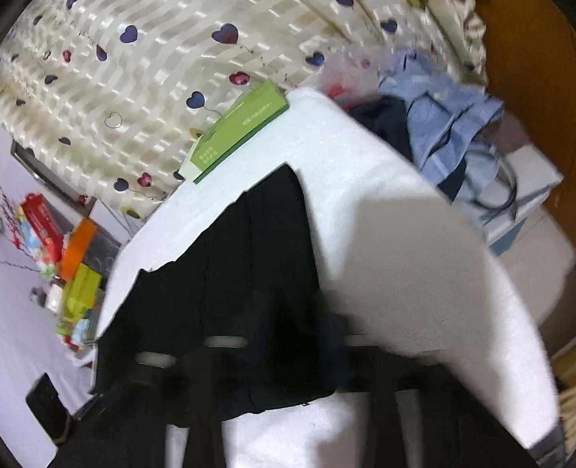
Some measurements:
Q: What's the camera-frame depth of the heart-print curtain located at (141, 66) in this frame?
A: The heart-print curtain located at (141, 66) sits about 0.366 metres away.
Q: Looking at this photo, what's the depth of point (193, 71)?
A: 0.412 metres.
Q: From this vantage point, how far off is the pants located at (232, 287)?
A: The pants located at (232, 287) sit about 0.176 metres away.
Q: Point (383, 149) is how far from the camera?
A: Around 0.179 metres.
